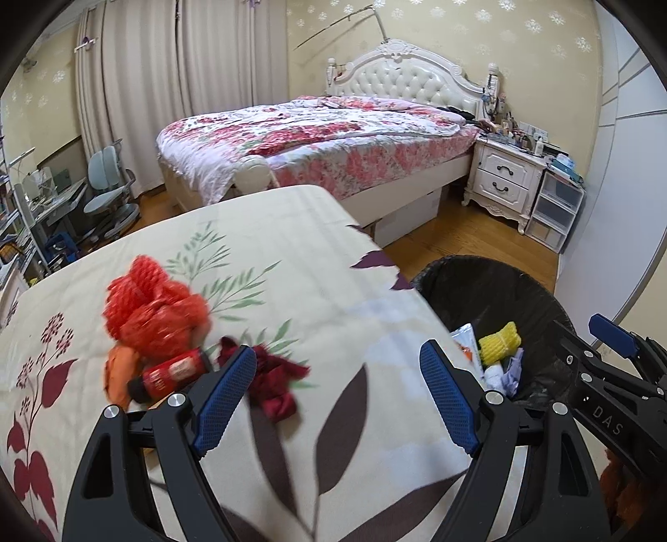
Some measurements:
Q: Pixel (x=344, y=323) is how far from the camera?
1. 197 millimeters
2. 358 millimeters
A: 1
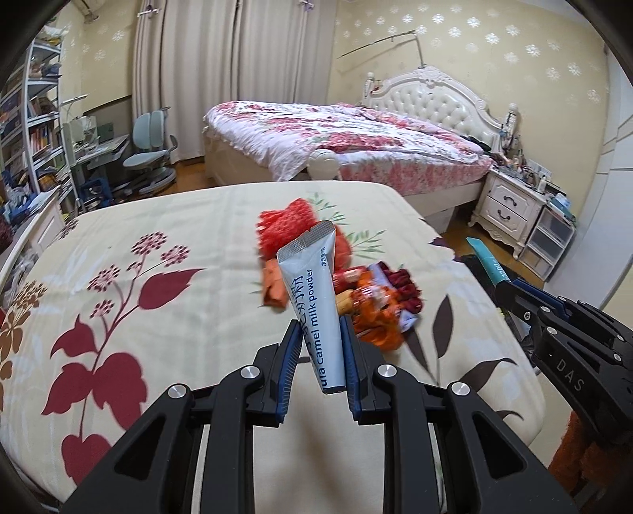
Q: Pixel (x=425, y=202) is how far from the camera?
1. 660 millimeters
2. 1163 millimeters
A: 2
